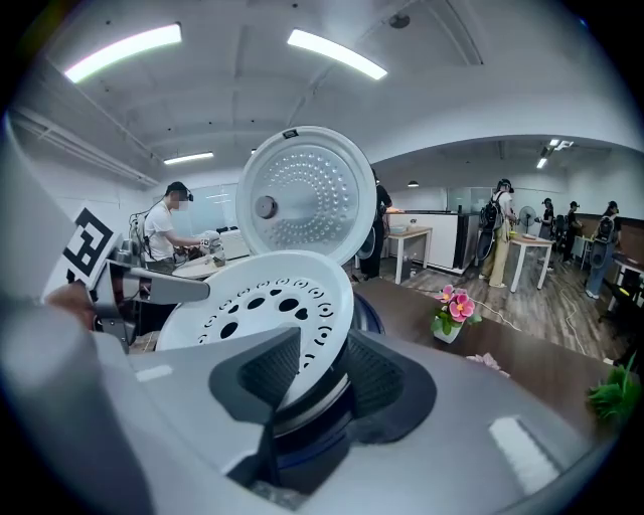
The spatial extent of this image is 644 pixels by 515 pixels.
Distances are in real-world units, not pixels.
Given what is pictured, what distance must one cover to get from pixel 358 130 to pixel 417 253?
3121mm

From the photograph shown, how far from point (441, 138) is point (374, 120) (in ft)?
5.116

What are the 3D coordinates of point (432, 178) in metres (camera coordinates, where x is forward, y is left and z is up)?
(4.696, -4.036, 2.906)

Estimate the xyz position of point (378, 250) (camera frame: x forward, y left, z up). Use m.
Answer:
(1.933, -0.703, 0.057)

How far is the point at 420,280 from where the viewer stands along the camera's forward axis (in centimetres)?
206.5

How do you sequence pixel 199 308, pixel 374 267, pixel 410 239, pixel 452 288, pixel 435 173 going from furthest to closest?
1. pixel 435 173
2. pixel 410 239
3. pixel 374 267
4. pixel 452 288
5. pixel 199 308

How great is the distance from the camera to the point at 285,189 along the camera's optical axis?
0.841ft

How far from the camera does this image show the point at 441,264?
2.211 metres

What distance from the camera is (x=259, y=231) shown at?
288 millimetres

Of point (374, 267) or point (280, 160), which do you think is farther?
point (374, 267)

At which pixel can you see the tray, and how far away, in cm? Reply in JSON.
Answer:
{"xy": [256, 301], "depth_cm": 20.5}

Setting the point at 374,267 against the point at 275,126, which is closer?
the point at 374,267

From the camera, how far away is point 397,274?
79.25 inches

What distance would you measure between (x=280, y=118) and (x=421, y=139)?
3.333 meters

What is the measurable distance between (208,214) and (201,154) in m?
1.942

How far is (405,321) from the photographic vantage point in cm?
40.5

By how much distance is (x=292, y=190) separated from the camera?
254 mm

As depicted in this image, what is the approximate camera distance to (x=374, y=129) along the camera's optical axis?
103.80 inches
